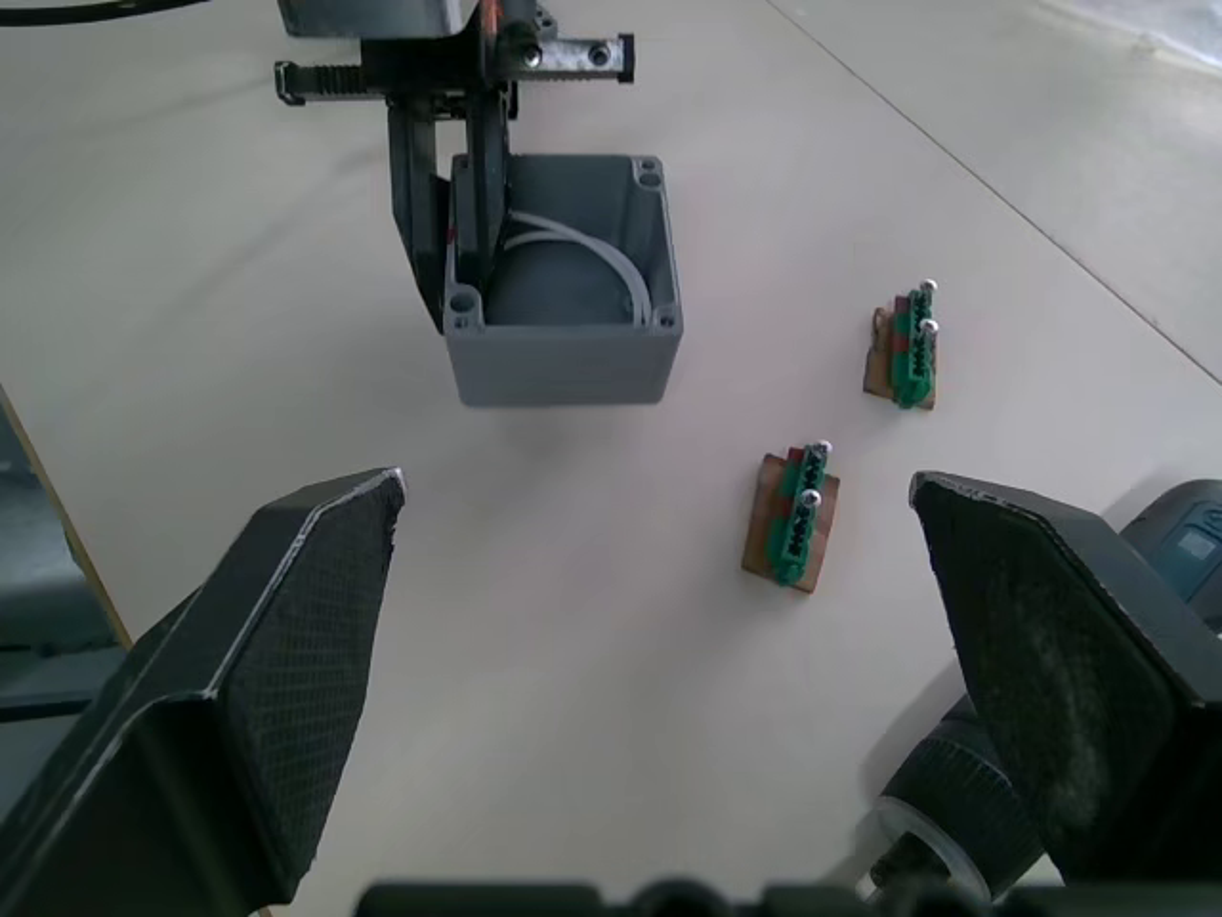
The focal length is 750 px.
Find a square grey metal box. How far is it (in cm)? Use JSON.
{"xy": [554, 339], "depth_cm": 18.9}
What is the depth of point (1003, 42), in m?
0.378
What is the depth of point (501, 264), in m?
0.216
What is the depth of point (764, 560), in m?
0.246
